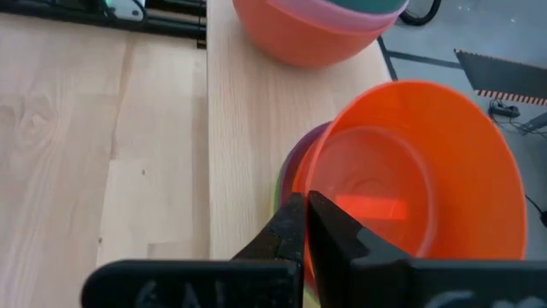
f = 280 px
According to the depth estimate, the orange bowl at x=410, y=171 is 16.1 cm from the camera.
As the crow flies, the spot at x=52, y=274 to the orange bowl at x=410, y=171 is 31.2 cm.
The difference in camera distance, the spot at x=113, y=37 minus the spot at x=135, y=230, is 9.6 cm.
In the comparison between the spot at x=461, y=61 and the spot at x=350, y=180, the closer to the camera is the spot at x=350, y=180.
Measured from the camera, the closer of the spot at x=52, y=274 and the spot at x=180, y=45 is the spot at x=52, y=274.
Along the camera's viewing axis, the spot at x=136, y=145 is 32.4 cm out.
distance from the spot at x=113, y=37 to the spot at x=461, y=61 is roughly 263.5 cm
